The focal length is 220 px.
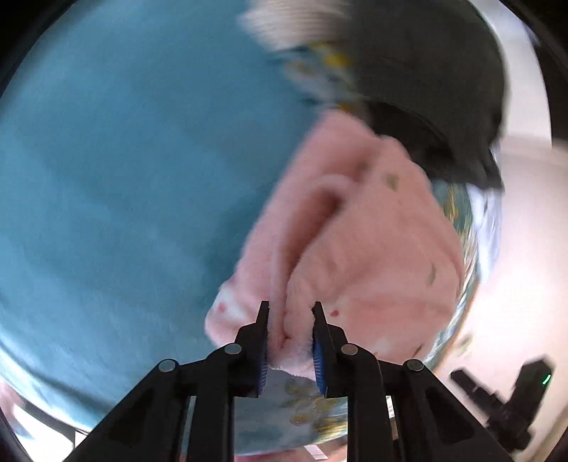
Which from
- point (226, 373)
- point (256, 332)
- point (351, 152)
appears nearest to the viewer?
point (226, 373)

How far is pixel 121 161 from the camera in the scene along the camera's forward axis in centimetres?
11.4

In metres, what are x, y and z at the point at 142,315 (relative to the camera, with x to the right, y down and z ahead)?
(-0.121, 0.058, 0.146)

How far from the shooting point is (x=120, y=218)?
12.4 cm

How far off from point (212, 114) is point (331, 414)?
1.530 ft

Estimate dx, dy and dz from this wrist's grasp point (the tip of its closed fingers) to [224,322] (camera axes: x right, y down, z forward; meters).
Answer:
(-0.046, 0.022, 0.018)

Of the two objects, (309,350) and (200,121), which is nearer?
(309,350)

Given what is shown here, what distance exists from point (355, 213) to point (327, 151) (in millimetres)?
59

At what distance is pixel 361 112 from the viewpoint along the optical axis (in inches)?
7.68

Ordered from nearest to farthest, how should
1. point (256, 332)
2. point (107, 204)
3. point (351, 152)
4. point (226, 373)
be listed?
point (226, 373), point (256, 332), point (107, 204), point (351, 152)

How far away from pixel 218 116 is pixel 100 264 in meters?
0.150

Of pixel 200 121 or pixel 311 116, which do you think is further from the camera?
pixel 311 116

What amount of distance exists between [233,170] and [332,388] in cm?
16.1

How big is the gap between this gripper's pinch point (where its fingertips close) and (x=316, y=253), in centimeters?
3.5

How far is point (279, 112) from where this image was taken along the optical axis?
17.2 cm

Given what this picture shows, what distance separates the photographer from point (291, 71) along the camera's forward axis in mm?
162

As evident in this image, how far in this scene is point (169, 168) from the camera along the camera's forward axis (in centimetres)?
13.6

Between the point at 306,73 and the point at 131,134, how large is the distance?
169 millimetres

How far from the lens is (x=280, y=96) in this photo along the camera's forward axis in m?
0.167

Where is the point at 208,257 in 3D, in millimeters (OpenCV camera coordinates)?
(-64, 9, 169)

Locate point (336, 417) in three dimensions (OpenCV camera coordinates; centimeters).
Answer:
(9.7, 33.3, 31.8)

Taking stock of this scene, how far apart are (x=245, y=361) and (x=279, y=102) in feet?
0.655

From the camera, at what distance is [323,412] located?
0.964ft

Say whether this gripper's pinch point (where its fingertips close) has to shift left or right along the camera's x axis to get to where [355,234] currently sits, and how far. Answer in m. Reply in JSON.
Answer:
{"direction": "right", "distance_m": 0.046}

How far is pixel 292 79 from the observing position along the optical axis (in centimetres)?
16.7

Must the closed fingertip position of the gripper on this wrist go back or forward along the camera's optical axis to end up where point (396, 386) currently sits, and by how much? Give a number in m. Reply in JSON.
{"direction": "back", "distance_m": 0.071}

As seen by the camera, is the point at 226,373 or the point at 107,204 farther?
the point at 107,204
